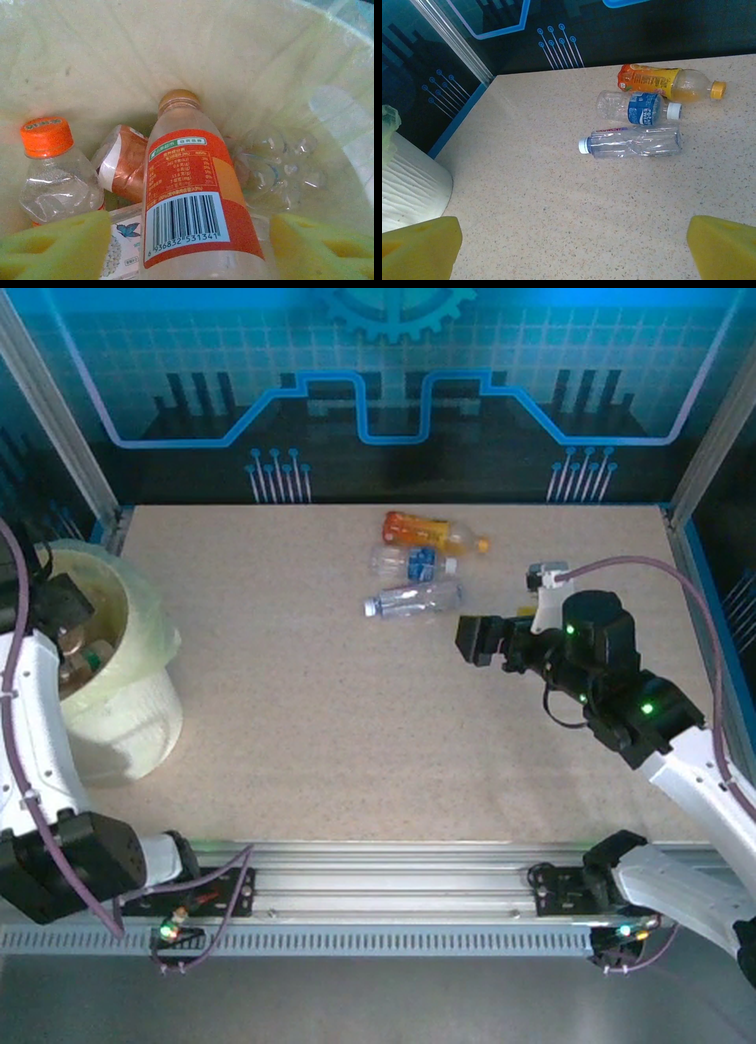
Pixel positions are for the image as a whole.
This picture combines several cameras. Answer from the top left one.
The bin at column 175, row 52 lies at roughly 15.7 cm from the camera.
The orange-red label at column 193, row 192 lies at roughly 10.3 cm from the camera.
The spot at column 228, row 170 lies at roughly 12.1 cm from the camera.
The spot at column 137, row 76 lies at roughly 17.4 cm from the camera.
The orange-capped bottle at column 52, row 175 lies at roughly 15.8 cm from the camera.
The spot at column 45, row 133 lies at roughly 15.0 cm from the camera.
